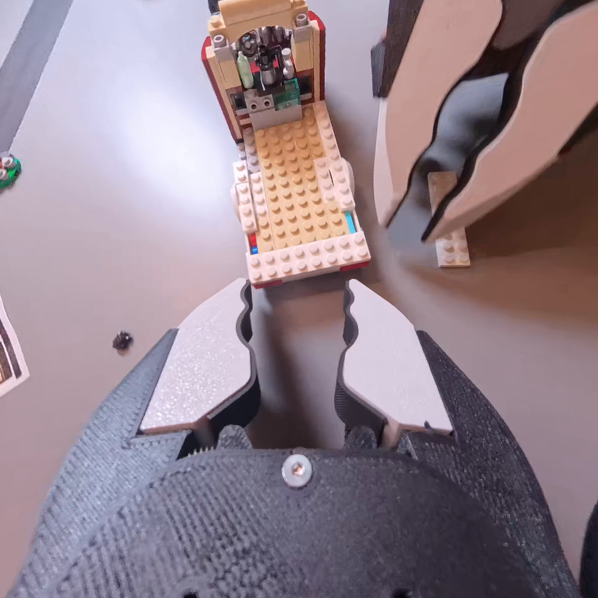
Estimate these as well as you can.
Of the Lego model at (297, 194) and pixel (441, 16), the one nearer the lens is pixel (441, 16).
The range from the camera to pixel (67, 126) is 20.8 cm.
Pixel (252, 345) has a depth from the camera of 14.7 cm.
In this image, the depth of pixel (178, 119) is roughly 19.9 cm.
From the lens, pixel (546, 472) is about 11.7 cm away.
From where the picture was taken, pixel (115, 386) is about 14.8 cm away.
